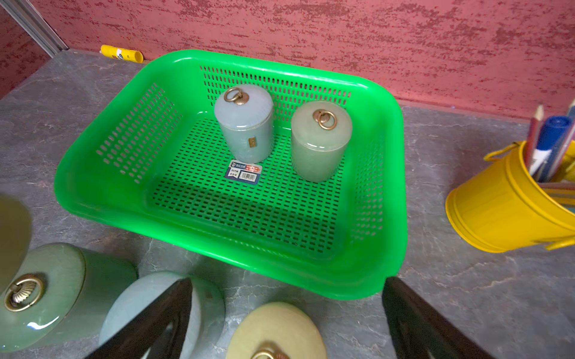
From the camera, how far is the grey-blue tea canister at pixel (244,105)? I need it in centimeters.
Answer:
26.4
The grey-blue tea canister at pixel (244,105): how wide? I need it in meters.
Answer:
0.071
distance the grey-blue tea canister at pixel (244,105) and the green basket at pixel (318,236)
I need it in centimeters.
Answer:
19.2
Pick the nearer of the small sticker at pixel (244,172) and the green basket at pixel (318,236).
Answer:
green basket
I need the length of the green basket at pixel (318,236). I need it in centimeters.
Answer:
37.4
